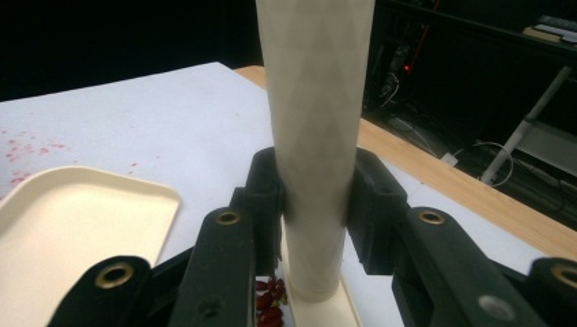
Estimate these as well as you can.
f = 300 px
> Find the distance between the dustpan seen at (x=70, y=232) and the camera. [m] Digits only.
0.207
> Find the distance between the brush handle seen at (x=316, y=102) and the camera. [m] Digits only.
0.067
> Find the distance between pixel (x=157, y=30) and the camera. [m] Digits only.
1.073
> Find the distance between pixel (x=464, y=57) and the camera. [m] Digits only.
1.514
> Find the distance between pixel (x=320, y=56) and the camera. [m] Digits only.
0.061
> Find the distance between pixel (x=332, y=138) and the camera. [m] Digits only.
0.073
